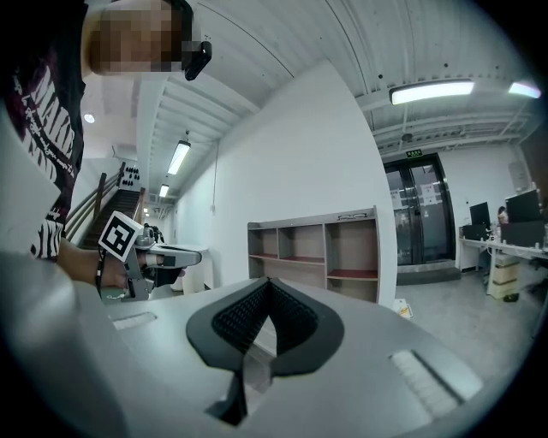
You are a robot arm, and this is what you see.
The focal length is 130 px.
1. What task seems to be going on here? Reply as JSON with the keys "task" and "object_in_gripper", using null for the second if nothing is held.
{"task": "a person is handling a hand-held gripper device in an office, with no clear manipulation task visible", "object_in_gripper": null}
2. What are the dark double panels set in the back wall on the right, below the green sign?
Glass double doors
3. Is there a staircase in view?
Yes, there is a staircase on the left side of the photo.
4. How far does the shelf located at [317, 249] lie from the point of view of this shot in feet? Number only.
2.5
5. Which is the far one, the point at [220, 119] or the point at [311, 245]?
point at [220, 119]
